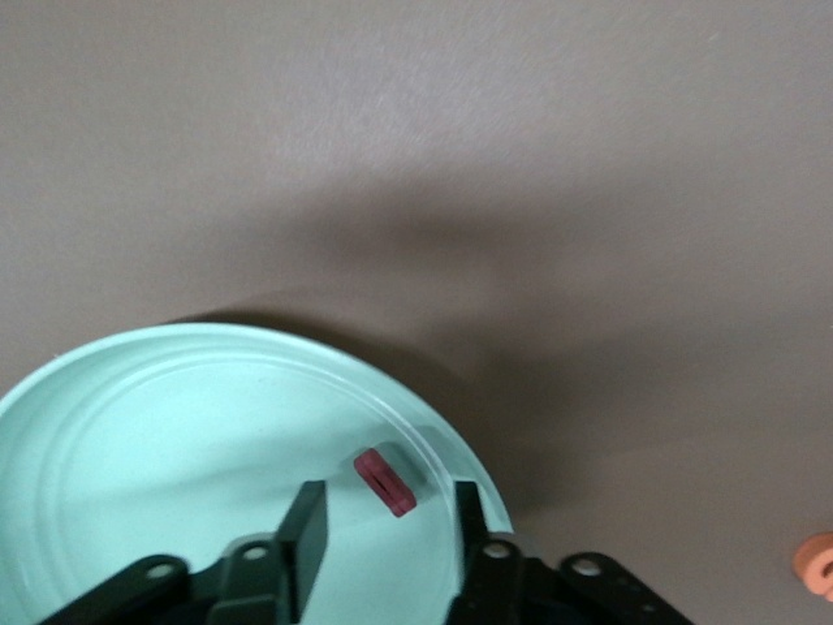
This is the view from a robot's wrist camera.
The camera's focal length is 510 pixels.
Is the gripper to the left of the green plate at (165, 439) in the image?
No.
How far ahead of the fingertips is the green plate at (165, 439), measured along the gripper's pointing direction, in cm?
It's 1.6 cm.
